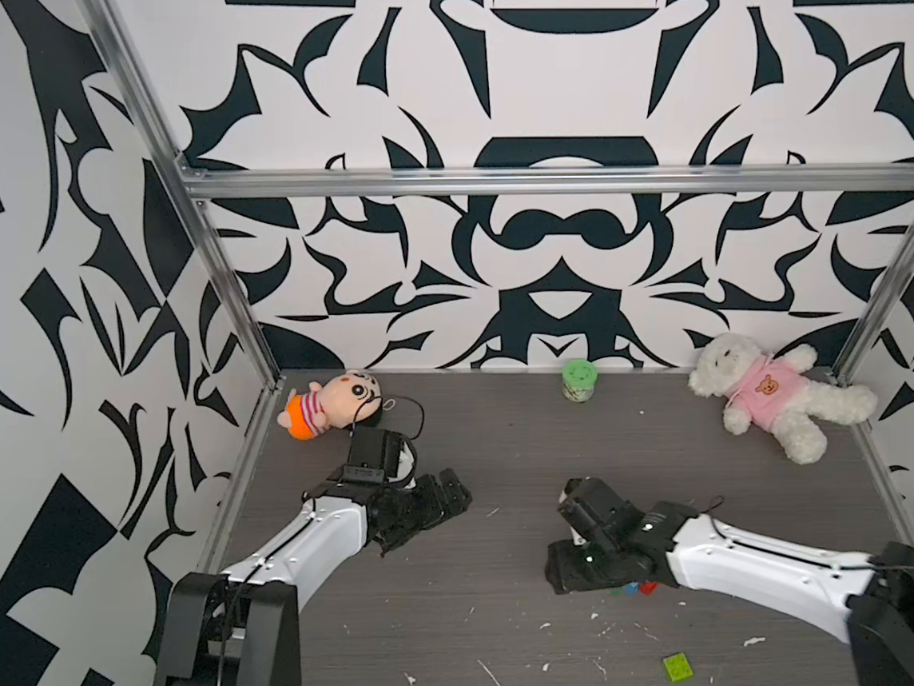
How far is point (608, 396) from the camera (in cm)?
119.1
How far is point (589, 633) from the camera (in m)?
0.89
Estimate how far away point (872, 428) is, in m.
1.19
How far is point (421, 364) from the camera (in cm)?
125.2
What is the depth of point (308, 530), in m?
0.57
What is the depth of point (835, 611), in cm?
48.1
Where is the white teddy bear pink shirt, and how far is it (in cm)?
(771, 393), 108.5 cm
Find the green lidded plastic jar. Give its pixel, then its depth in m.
(579, 375), 1.155 m
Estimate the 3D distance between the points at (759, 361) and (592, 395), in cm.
31.4
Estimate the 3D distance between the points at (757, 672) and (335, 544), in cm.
62.5
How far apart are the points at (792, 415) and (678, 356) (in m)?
0.26
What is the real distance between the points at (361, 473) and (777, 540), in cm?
46.7
